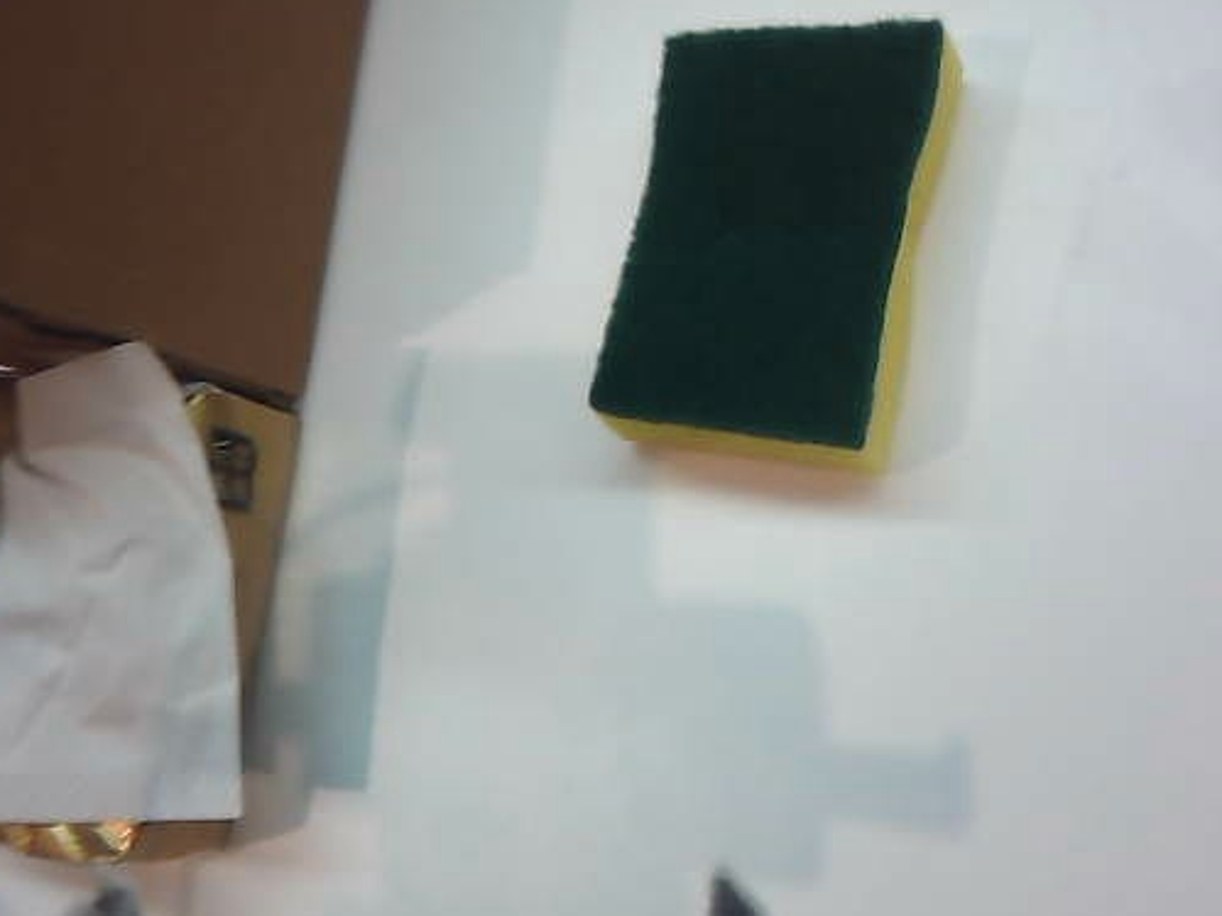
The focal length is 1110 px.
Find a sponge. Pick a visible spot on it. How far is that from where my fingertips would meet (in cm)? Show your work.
Where the fingertips would meet: at (429, 890), depth ≈ 9.6 cm
Sponge: at (779, 241), depth ≈ 26.6 cm
Forward = object depth - fingertip depth = 26.6 - 9.6 = 17.0 cm
Right of the fingertips ≈ 6.8 cm
Down from the fingertips ≈ -8.9 cm
Straight-line distance = √(forward² + right² + down²) = √(17.0² + 6.8² + (-8.9)²) = 20.4 cm
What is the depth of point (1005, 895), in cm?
24.1
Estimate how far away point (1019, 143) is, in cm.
27.3
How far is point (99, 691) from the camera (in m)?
0.30
